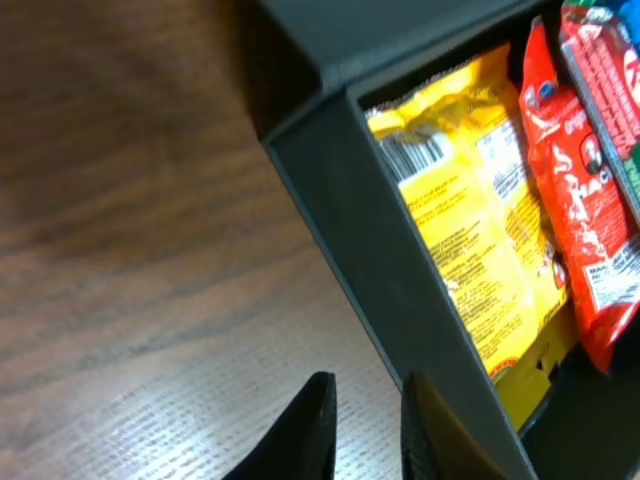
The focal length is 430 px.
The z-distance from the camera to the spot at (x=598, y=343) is 201 millimeters.
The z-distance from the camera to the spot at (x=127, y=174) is 169 millimeters.
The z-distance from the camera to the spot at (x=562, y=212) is 180 millimeters.
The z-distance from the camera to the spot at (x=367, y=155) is 117 millimeters.
